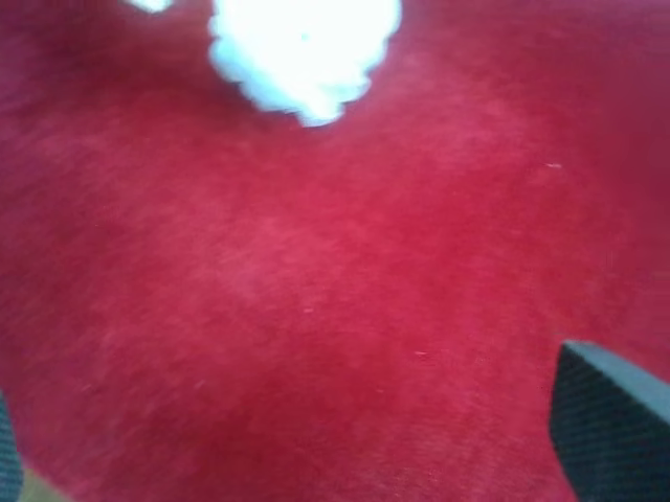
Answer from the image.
Measure the straight-line distance from the surface at x=599, y=29 to the surface at x=473, y=19. No need to be exact.
101 mm
I want the depth gap: how far behind the surface at x=95, y=338 is the surface at x=7, y=37? No need to be exact.
184 mm
Work out how far the surface at x=320, y=423 is from the camera's viewpoint. No need to be exact.
365 mm
What depth does the camera see the surface at x=599, y=29 at? No need to be exact.
523 mm
From where this photo was taken, how far away is the surface at x=294, y=169? No need to be exact.
472 mm
